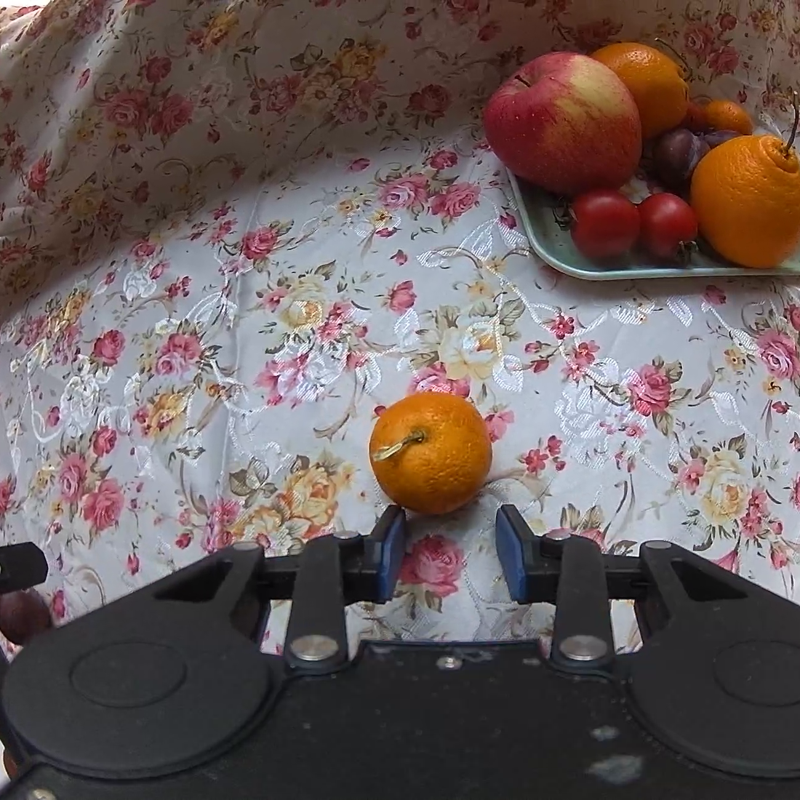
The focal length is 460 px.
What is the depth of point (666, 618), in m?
0.06
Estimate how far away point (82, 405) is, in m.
0.19
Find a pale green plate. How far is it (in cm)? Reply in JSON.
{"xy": [546, 240], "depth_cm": 20.5}
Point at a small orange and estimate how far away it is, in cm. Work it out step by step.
Pixel: (431, 452)
Endpoints: (411, 394), (450, 512)
Apparent size = √((450 - 411)² + (512 - 394)²) = 124 px
Physical size ≈ 3.7 cm
Depth = focal length × physical size / apparent size = 460 × 3.7 / 124 = 13.7 cm
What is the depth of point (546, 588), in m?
0.09
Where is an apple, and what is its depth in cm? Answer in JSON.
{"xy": [562, 120], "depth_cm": 16.3}
